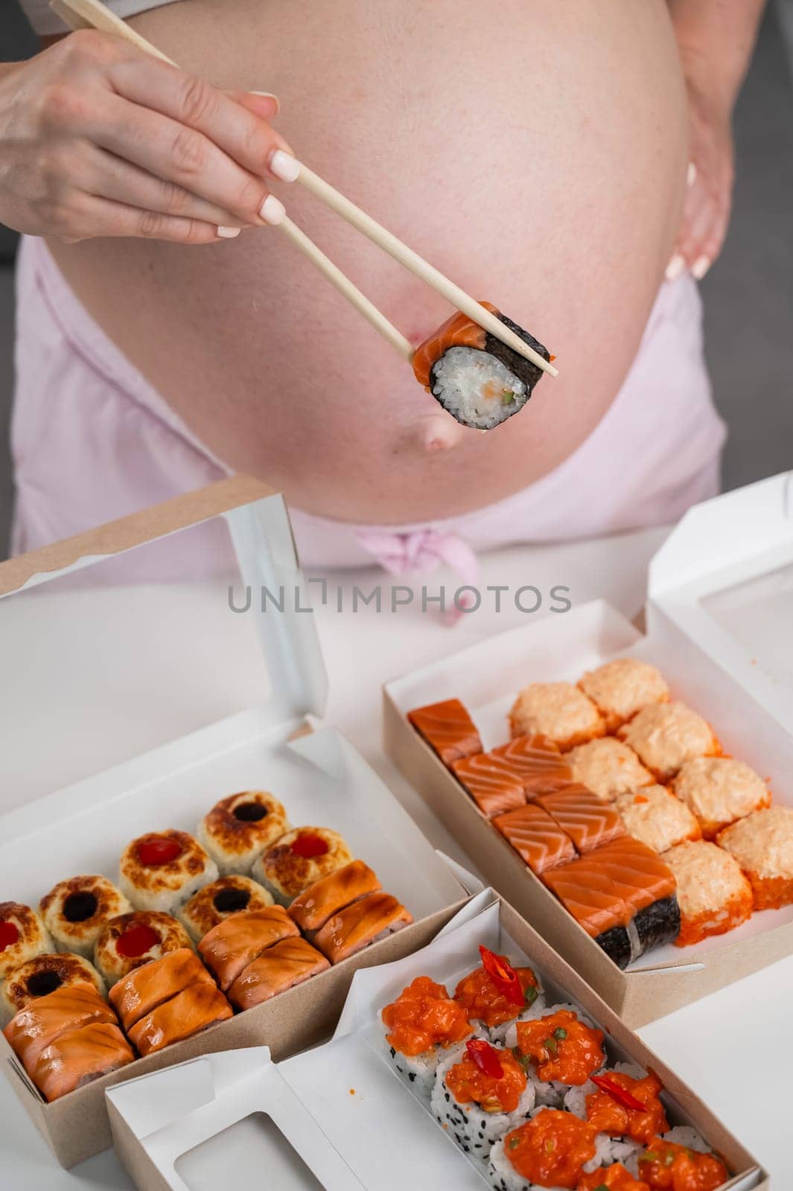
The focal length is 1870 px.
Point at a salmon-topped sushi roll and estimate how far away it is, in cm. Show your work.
Position in the image: (478, 371)
Endpoints: (415, 350), (532, 388)
Size in pixels = sqrt((532 - 415)^2 + (388 - 350)^2) = 123 px
Physical size: about 4.2 cm
Distance = focal length * physical size / size in pixels = 1870 * 4.2 / 123 = 63.9 cm
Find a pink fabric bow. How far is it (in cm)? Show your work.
Position in the image: (424, 557)
Endpoints: (359, 530), (476, 580)
Size in pixels = sqrt((476 - 359)^2 + (580 - 530)^2) = 127 px
Physical size: about 5.8 cm
Distance = focal length * physical size / size in pixels = 1870 * 5.8 / 127 = 85.4 cm
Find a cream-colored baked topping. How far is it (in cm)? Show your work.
Position in the image: (721, 789)
Endpoints: (675, 780), (769, 797)
Size in pixels = sqrt((769 - 675)^2 + (797 - 780)^2) = 96 px
Physical size: about 3.7 cm
Distance = focal length * physical size / size in pixels = 1870 * 3.7 / 96 = 72.1 cm
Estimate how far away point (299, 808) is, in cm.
75.2
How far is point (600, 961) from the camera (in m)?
0.656
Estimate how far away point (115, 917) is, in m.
0.687
